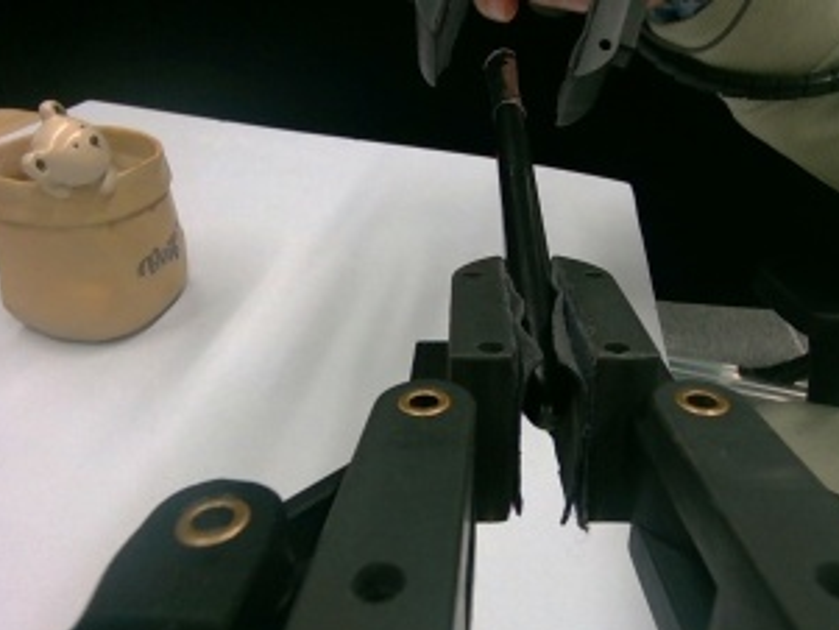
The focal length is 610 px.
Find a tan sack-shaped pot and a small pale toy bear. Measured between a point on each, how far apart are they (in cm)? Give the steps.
Tan sack-shaped pot: at (87, 241), depth ≈ 26.3 cm
Small pale toy bear: at (68, 160), depth ≈ 23.7 cm
Offset in the image plane ≈ 2.9 cm
Depth offset = 26.3 - 23.7 = 2.6 cm
Straight-line distance = √(offset in the image plane² + depth offset²) = √(2.9² + 2.6²) = 3.9 cm
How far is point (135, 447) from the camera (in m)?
0.24
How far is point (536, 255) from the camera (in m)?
0.12
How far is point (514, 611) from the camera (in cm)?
20.5
